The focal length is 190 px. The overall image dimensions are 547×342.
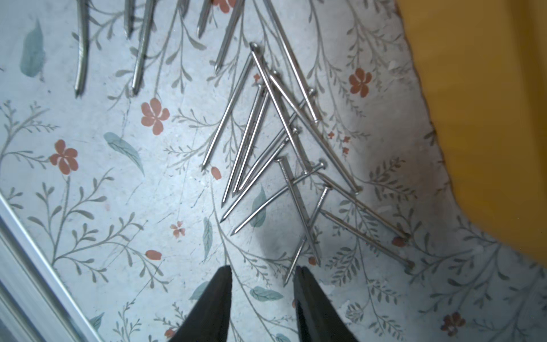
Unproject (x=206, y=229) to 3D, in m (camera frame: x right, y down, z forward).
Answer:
(-0.040, 0.039, 0.130)

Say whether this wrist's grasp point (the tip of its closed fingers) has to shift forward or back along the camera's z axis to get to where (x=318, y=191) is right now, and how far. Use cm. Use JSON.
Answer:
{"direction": "forward", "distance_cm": 3.1}

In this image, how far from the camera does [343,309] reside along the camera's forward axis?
14.3cm

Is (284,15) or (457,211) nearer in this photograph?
(284,15)

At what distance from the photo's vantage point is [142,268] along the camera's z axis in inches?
5.33

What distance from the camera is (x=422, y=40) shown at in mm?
96

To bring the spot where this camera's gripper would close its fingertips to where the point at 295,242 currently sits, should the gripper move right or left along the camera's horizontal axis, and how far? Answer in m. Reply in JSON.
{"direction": "right", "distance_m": 0.020}

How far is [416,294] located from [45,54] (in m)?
0.28

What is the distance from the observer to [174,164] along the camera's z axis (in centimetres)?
12.2

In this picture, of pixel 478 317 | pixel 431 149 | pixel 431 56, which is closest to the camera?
pixel 431 56

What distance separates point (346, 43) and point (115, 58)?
13.3 cm

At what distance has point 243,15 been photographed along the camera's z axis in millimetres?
106

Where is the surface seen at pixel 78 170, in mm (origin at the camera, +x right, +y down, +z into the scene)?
(-119, 2, 122)

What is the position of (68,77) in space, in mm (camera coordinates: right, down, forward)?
(-115, -49, 112)

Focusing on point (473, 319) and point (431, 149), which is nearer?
point (431, 149)

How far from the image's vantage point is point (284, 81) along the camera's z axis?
0.11 meters

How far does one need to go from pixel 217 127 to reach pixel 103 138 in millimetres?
71

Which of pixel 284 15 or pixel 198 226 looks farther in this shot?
pixel 198 226

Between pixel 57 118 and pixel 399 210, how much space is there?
224 millimetres

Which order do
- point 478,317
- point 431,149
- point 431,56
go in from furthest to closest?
point 478,317 → point 431,149 → point 431,56

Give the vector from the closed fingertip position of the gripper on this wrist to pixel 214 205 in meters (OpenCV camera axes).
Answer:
(-0.035, -0.027, 0.032)

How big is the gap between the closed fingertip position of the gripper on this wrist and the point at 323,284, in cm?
6.7

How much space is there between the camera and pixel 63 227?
129mm

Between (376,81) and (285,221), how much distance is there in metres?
0.10

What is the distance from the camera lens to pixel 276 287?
0.14m

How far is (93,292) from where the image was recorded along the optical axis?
5.47 inches
